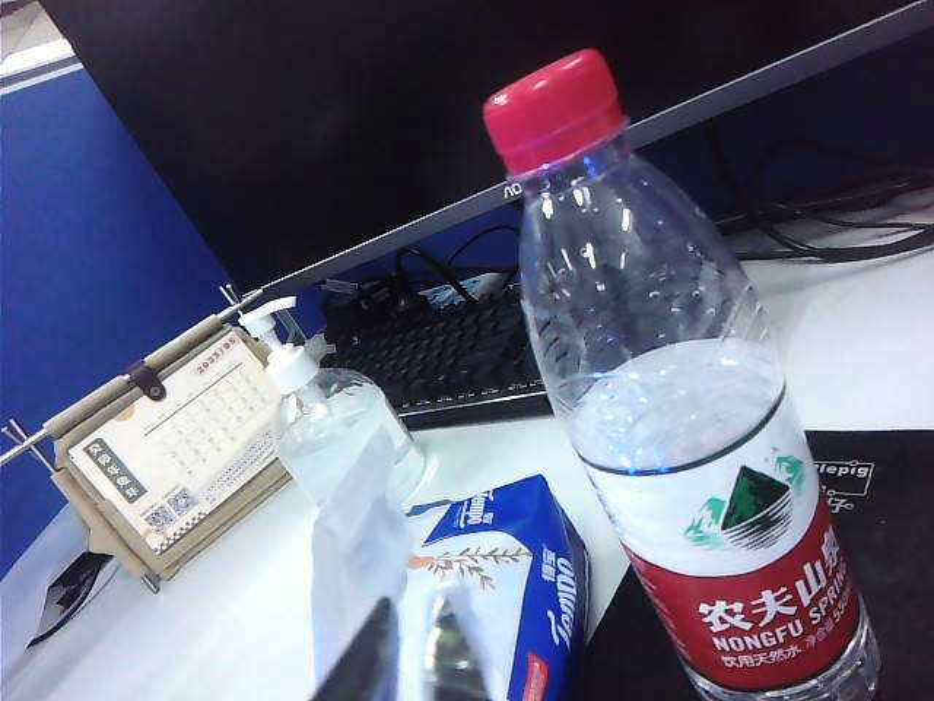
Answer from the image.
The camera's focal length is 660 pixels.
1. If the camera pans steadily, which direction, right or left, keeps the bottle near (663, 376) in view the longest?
right
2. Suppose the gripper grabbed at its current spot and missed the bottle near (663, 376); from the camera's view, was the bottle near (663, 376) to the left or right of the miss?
right
